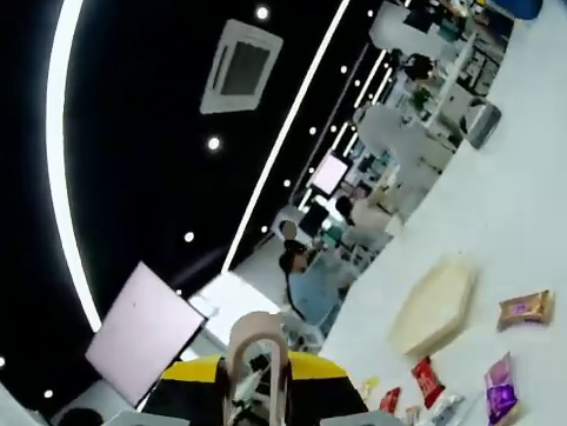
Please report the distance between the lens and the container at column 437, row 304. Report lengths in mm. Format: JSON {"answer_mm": 382}
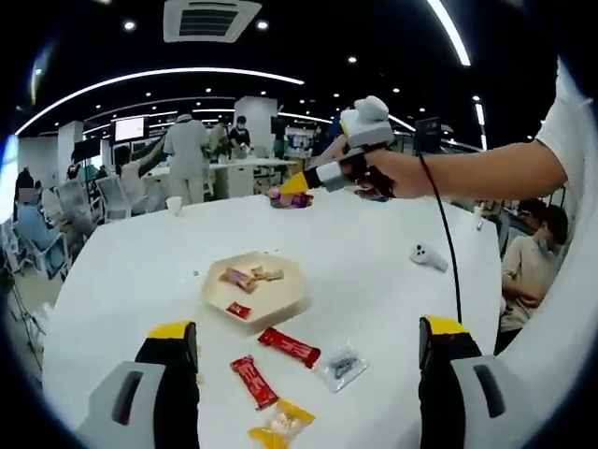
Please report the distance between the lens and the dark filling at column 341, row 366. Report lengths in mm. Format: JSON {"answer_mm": 234}
